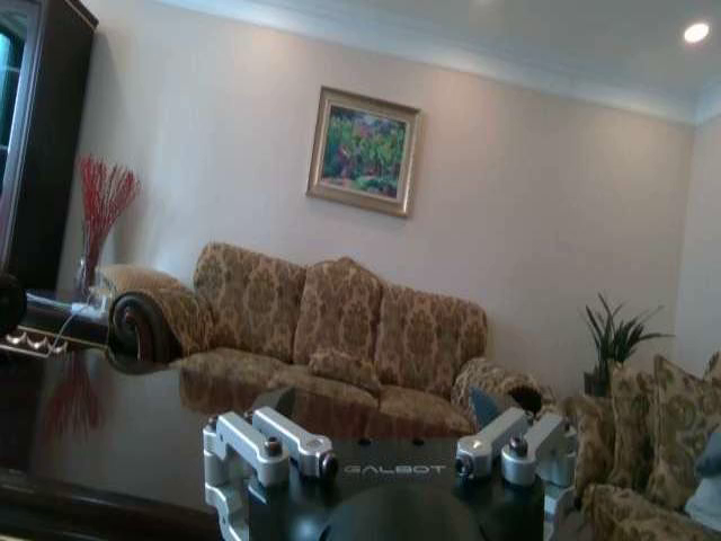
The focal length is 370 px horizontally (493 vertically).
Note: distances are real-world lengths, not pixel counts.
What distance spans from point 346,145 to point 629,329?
226.9cm

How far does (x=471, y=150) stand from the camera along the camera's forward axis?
2.92m

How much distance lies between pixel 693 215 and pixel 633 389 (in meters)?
2.10

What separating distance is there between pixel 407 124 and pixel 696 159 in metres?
2.35

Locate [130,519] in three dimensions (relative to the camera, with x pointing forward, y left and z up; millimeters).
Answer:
(672, 433, -340)

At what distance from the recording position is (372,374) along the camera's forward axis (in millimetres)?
2096

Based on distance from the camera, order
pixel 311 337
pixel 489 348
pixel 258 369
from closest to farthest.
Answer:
pixel 258 369
pixel 311 337
pixel 489 348

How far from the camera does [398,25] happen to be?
9.492ft

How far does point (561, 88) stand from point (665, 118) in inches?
34.70

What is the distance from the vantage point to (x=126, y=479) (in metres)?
0.72

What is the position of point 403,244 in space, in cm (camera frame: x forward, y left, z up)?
(287.2, -31.2, 17.9)

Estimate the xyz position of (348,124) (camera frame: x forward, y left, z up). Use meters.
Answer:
(2.876, 0.119, 0.881)

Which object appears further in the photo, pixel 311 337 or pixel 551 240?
pixel 551 240

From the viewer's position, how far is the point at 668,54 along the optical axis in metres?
2.71

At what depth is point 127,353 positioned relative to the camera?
6.305 feet

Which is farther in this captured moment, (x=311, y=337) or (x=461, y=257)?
(x=461, y=257)

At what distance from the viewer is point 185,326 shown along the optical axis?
2.08 m

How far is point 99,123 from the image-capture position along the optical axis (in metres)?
2.85

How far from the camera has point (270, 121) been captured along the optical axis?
9.467 feet

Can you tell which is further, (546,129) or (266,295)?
(546,129)

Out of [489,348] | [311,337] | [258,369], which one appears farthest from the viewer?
[489,348]

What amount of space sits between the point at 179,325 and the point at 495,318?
7.249 ft

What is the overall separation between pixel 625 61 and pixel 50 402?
373.9 cm
